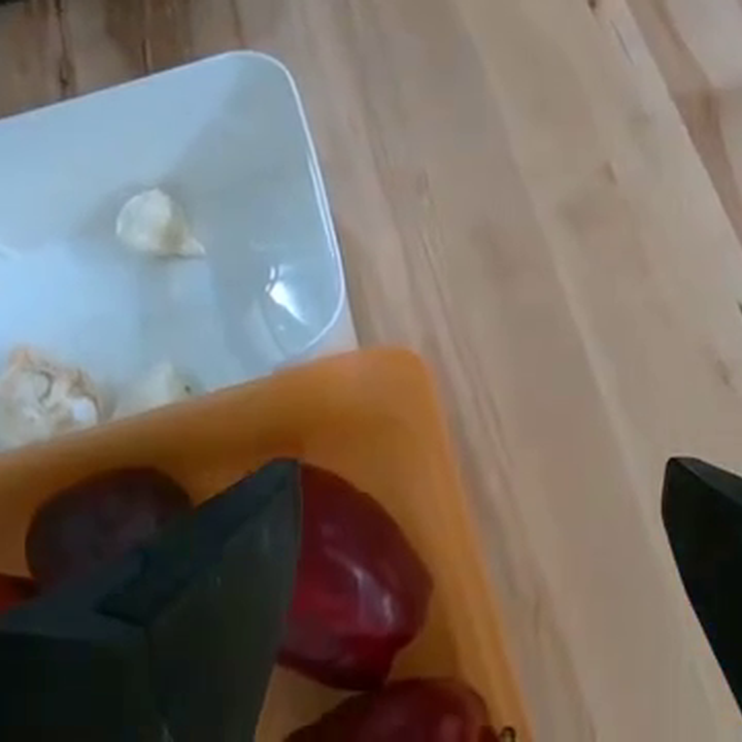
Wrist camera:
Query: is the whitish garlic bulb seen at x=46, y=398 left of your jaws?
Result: Yes
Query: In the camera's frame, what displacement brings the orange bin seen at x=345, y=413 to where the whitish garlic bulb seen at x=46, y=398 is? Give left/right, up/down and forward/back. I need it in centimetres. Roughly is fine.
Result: Left by 12 centimetres, then up by 1 centimetre, then forward by 1 centimetre
